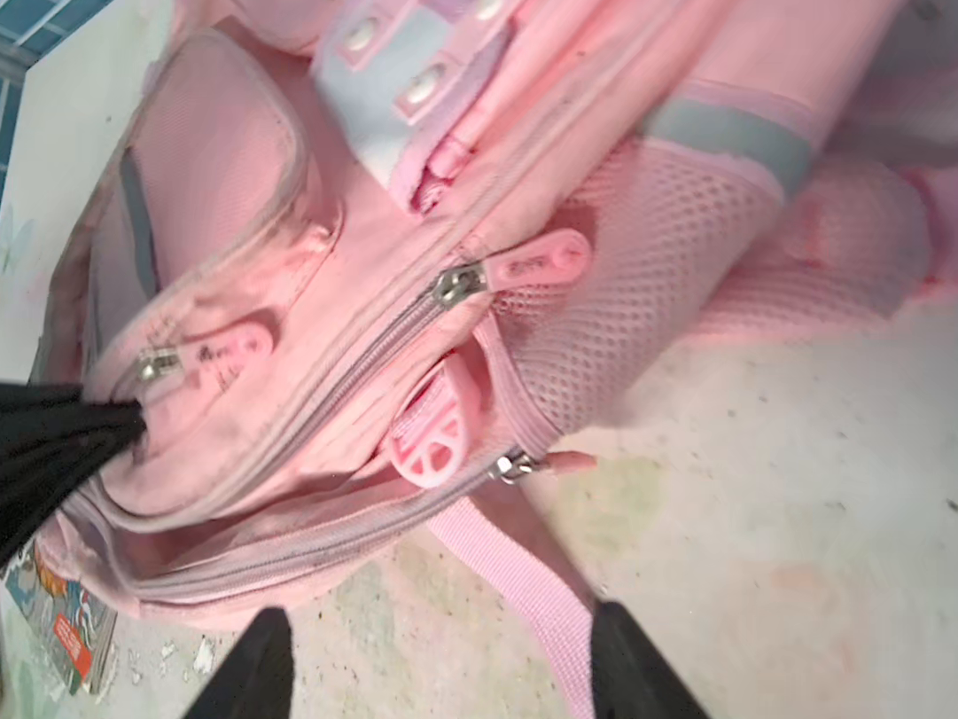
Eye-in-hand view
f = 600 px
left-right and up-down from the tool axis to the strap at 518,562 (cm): right: 3.4 / down: 8.9
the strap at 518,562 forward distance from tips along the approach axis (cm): 8.9
